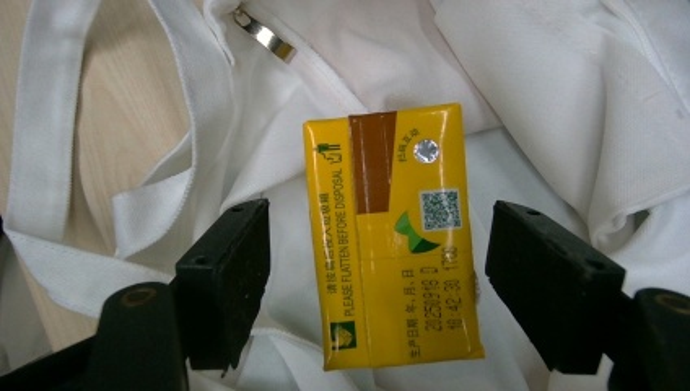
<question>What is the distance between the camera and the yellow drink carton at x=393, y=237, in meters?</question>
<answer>0.086</answer>
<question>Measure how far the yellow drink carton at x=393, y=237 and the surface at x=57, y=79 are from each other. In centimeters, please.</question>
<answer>20.0</answer>
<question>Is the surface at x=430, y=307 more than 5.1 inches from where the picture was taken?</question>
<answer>Nope.</answer>
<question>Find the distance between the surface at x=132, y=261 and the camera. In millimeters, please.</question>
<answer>140</answer>
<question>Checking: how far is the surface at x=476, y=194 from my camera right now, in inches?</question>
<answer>7.7</answer>
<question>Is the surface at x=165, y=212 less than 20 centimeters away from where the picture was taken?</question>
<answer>Yep.</answer>
